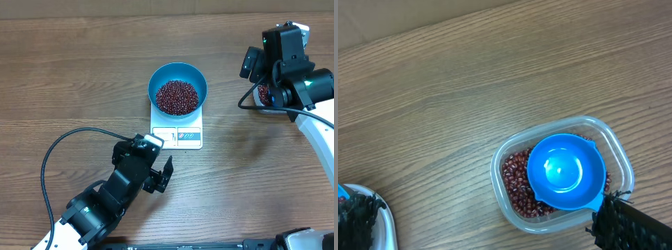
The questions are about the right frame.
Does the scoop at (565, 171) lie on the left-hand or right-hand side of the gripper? right
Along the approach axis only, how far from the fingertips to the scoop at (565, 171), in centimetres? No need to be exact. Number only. 17
